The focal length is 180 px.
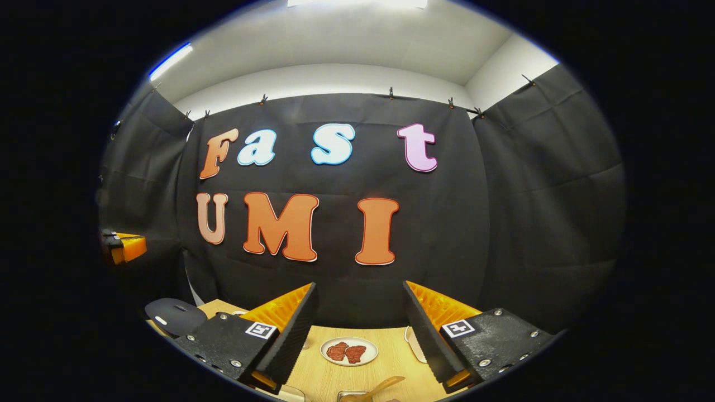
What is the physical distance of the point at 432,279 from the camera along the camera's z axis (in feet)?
2.34

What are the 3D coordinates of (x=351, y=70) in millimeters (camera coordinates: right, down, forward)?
(-66, -1384, 1184)

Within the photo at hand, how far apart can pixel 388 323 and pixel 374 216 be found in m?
0.61

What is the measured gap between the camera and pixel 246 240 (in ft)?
2.34

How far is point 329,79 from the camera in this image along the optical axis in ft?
3.78

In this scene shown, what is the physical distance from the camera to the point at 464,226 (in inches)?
29.94

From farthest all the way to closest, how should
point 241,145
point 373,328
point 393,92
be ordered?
point 393,92, point 241,145, point 373,328

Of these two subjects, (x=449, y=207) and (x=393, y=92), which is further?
(x=393, y=92)

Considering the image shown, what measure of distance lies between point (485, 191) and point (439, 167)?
1.028 ft

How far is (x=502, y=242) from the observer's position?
65.5 cm

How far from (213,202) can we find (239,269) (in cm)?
42.8

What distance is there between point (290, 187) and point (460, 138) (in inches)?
39.59

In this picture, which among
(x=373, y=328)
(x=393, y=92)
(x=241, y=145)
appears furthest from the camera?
(x=393, y=92)

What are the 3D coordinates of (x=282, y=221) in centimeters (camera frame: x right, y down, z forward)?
(-33.1, 8.7, 72.2)

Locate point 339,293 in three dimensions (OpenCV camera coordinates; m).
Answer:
(-0.084, 0.450, 0.698)

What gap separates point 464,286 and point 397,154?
83.0cm

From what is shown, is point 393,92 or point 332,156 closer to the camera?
point 332,156

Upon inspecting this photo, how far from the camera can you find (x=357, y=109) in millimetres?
888

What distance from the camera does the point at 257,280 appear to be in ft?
2.26

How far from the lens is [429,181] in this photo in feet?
2.67

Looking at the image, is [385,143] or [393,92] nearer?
[385,143]

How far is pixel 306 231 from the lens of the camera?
0.72m

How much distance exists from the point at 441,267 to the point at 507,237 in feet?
1.25
